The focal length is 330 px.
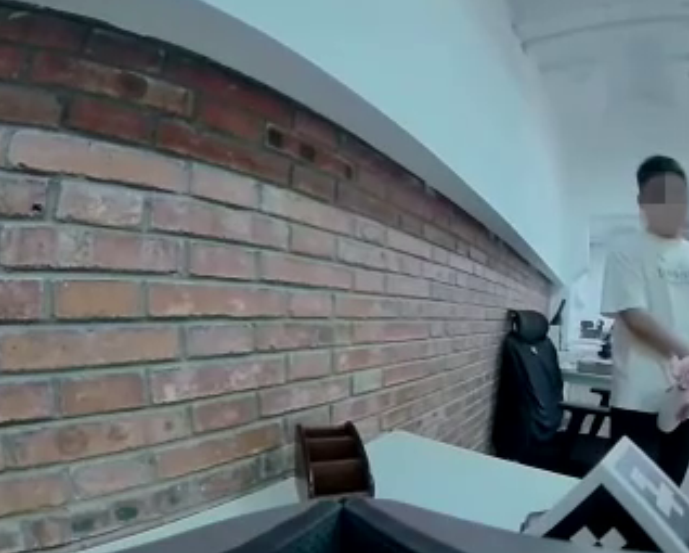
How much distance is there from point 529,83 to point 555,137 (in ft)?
2.939

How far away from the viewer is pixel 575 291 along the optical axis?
2986mm

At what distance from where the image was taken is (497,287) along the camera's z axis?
1.482m

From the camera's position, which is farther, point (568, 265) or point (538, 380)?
point (568, 265)

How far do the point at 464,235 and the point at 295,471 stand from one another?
98.1cm

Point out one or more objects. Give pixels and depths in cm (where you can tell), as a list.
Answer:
- dark box (330, 456): 46.5 cm
- person (661, 324)

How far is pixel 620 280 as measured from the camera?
911mm

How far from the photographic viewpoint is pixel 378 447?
0.700m

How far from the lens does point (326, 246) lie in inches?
25.35

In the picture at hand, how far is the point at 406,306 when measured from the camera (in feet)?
2.820

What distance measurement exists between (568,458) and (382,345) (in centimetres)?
115.7

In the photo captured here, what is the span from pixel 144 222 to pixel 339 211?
379mm

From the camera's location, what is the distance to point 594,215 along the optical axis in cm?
289.1

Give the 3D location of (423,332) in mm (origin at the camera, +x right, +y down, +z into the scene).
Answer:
(232, 160, 931)

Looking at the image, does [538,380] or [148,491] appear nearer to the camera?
[148,491]

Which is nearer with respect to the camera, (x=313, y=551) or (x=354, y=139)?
(x=313, y=551)

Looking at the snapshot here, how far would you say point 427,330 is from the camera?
950 millimetres

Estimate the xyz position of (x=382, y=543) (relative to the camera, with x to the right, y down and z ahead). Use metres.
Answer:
(0.011, 0.072, 0.070)
